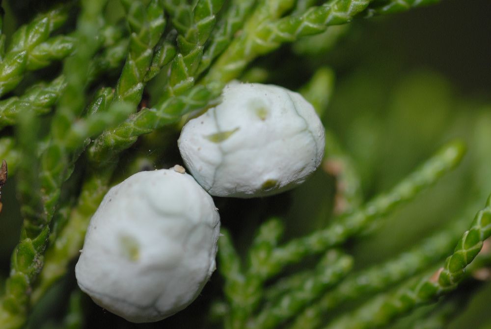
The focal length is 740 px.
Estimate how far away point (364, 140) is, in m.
0.05
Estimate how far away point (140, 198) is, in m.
0.03
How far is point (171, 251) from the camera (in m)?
0.03
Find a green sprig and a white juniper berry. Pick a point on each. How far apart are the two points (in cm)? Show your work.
Green sprig: at (368, 210), depth ~ 4.1 cm
White juniper berry: at (253, 142), depth ~ 3.3 cm
Gap in the image plane ~ 0.7 cm
Depth gap = 4.1 - 3.3 = 0.8 cm
Straight-line distance = sqrt(gap in the image plane**2 + depth gap**2) = sqrt(0.7**2 + 0.8**2) = 1.1 cm
